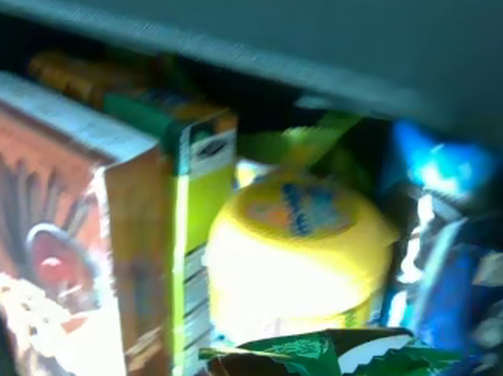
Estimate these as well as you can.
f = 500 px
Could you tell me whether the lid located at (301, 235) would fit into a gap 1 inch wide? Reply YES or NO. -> NO
